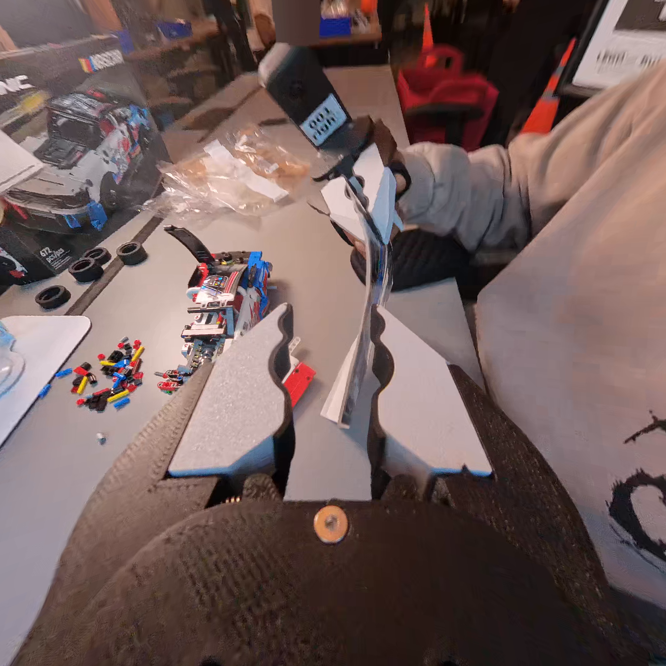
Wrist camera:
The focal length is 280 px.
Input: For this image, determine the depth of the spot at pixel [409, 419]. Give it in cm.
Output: 7.5
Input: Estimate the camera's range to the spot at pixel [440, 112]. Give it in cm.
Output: 85.5
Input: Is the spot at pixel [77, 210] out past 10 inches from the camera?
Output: Yes.
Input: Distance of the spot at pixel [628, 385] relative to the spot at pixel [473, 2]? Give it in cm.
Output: 520.3
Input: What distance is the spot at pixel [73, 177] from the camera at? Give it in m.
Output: 0.495
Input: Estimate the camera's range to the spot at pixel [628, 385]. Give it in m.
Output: 0.220
